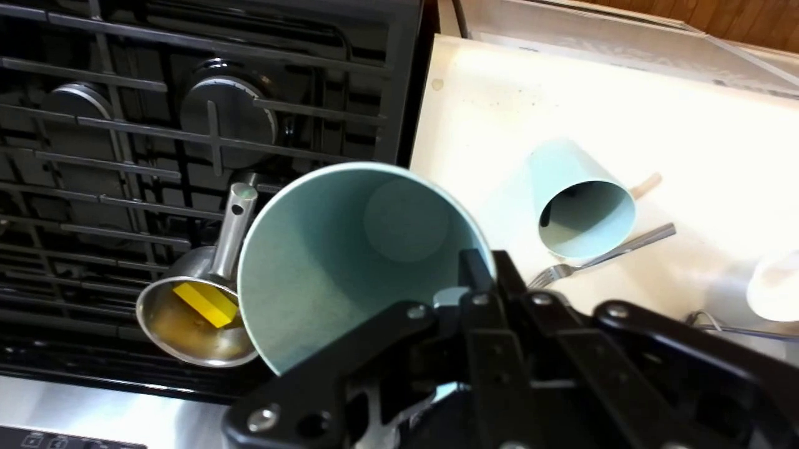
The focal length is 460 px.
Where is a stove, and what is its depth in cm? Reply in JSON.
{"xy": [402, 75], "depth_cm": 45.1}
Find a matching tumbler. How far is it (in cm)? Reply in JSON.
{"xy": [580, 206], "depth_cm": 49.5}
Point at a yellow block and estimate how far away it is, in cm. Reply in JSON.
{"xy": [206, 303], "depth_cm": 58.7}
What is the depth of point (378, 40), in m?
0.453
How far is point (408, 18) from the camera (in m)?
0.422
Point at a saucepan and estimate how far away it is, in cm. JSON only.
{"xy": [193, 265], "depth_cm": 54.3}
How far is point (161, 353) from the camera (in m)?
0.709
